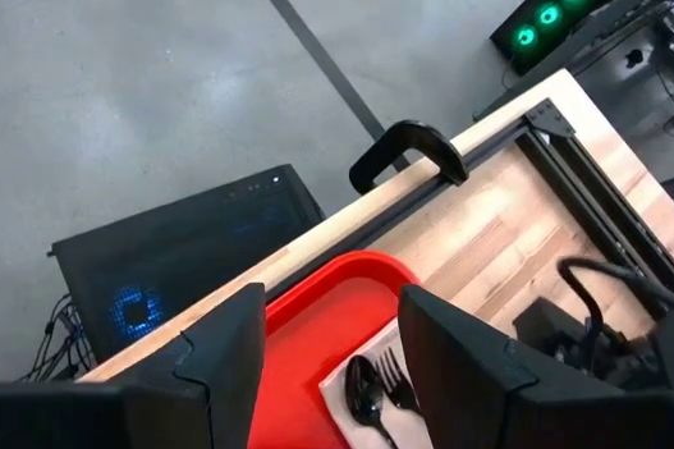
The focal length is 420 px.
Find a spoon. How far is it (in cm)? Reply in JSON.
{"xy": [362, 384], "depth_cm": 35.2}
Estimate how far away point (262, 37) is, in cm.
155.1
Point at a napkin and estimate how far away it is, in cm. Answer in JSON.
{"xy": [404, 424], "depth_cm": 37.2}
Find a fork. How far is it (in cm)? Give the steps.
Pixel: (398, 389)
Endpoints: (381, 355), (409, 410)
Apparent size = sqrt((409 - 381)**2 + (410 - 355)**2) = 62 px
Physical size ~ 5.8 cm
Distance = focal length * physical size / apparent size = 420 * 5.8 / 62 = 39.3 cm
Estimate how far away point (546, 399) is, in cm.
5.4
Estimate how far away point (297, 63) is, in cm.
156.4
